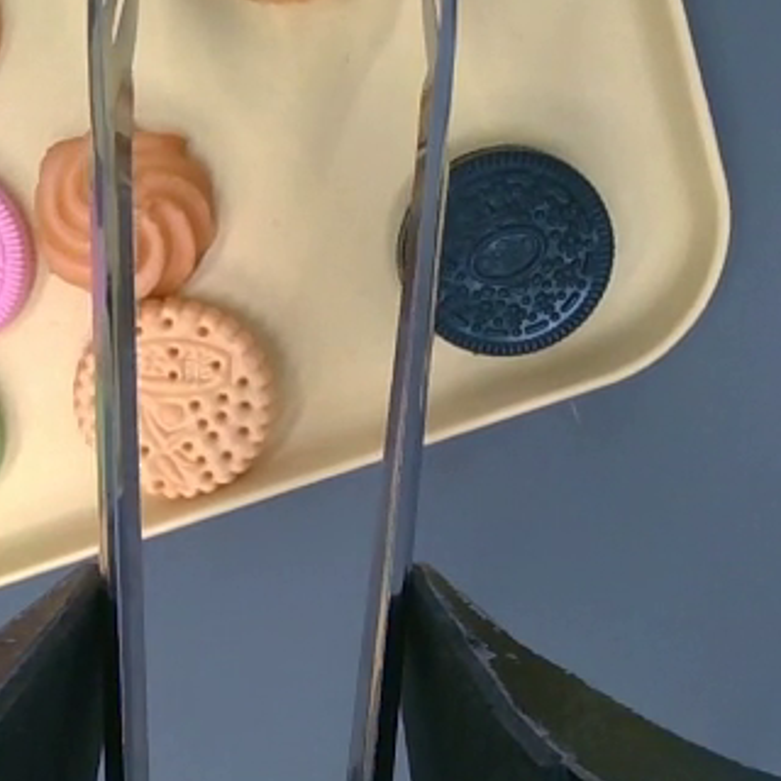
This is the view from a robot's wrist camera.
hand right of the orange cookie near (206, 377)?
yes
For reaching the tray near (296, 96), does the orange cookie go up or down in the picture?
up
